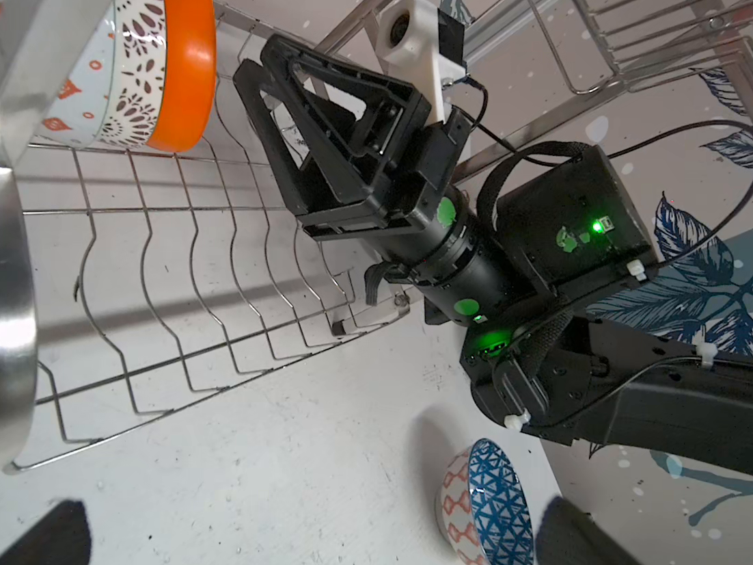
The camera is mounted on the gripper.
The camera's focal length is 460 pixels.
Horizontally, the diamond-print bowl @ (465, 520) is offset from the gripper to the right.
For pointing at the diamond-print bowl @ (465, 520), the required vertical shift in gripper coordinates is down.
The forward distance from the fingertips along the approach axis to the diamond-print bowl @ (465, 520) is 19.5 cm.
